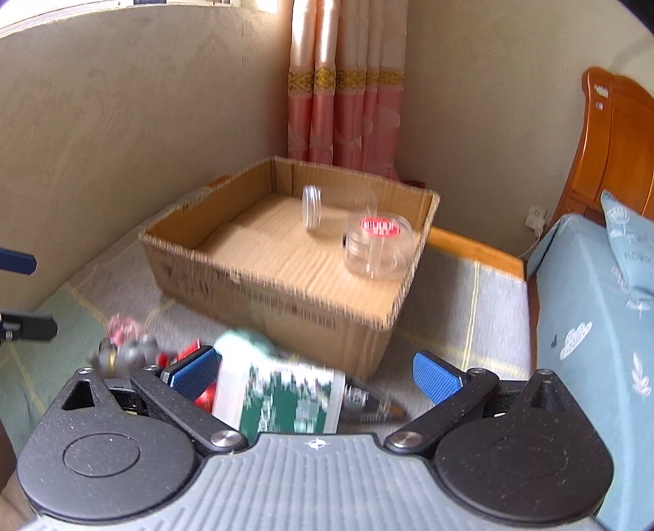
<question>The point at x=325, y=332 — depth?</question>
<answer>The point at x=325, y=332 sits about 22.2 centimetres away.</answer>
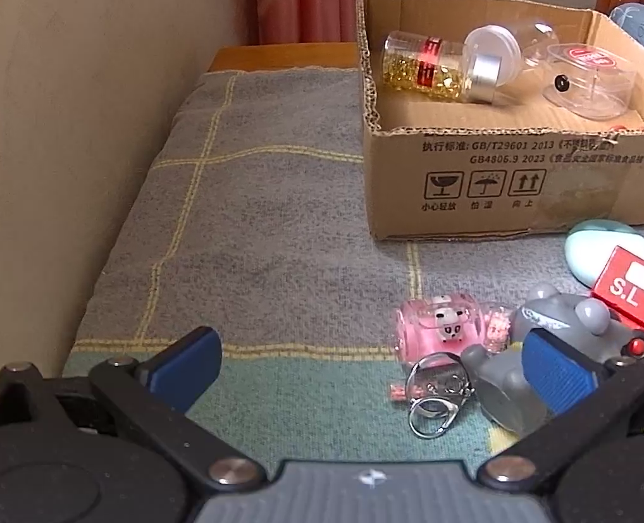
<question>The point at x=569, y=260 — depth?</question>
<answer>The point at x=569, y=260 sits about 24.8 centimetres away.</answer>
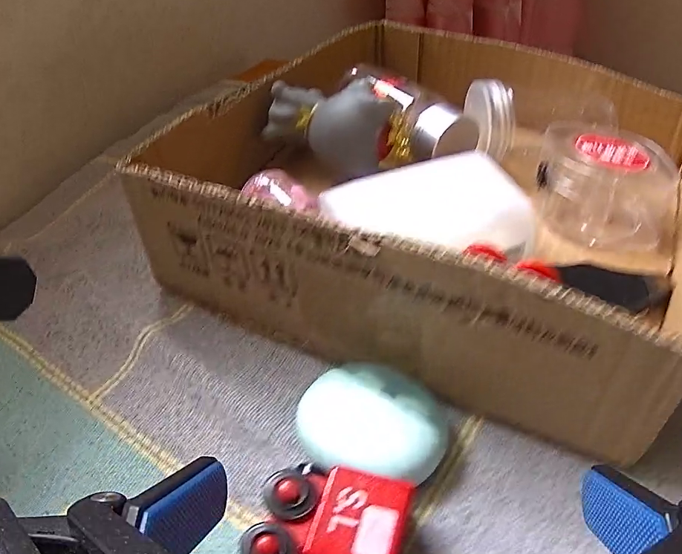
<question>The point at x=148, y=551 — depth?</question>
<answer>The point at x=148, y=551 sits about 7.1 centimetres away.</answer>
